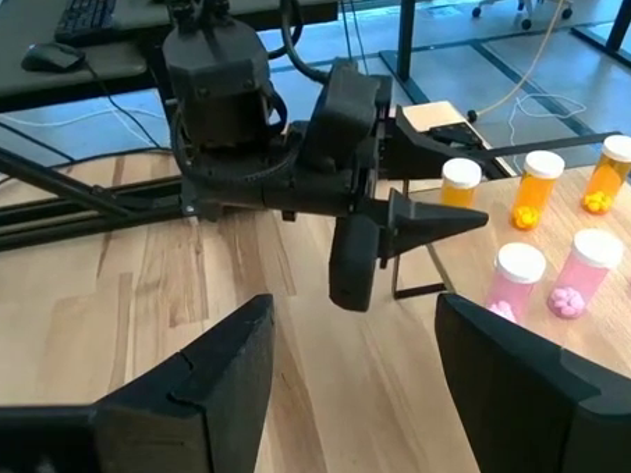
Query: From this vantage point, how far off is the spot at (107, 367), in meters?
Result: 0.463 meters
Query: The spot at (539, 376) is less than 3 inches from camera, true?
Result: yes
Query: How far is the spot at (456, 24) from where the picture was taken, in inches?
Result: 127.1 inches
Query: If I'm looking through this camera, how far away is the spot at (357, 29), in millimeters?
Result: 3114 millimeters
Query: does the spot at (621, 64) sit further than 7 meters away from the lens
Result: no
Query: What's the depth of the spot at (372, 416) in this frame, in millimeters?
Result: 413 millimeters
